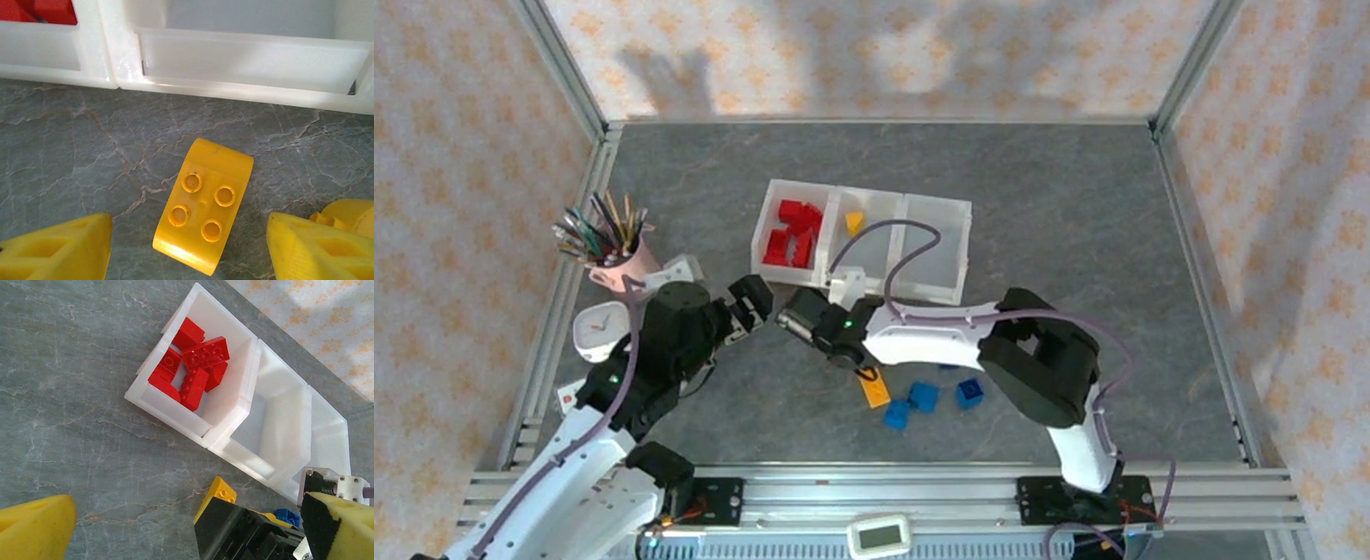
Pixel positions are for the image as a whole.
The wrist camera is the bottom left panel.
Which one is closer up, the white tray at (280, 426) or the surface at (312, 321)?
white tray at (280, 426)
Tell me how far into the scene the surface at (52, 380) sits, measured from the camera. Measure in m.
0.243
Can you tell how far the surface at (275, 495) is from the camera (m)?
0.372
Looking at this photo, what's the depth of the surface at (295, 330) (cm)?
61.1
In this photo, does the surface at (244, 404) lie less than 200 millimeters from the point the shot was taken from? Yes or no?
No.
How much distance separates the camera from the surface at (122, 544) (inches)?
9.0
